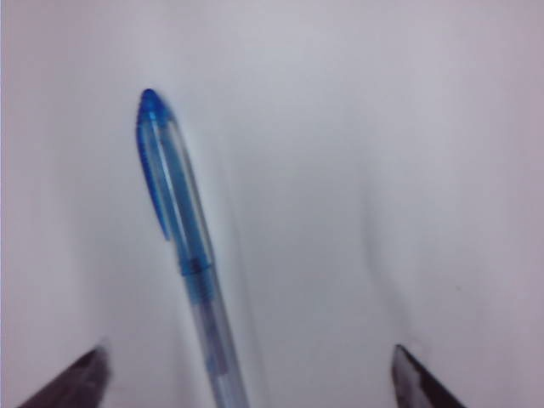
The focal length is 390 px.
- Along the approach vector, what's the offset from the TCP to the pen located at (174,195)?
- Approximately 6.4 cm.
- How far must the end effector travel sideways and vertically to aim directly at the pen located at (174,195)?
- 3.1 cm left, 0.7 cm up.
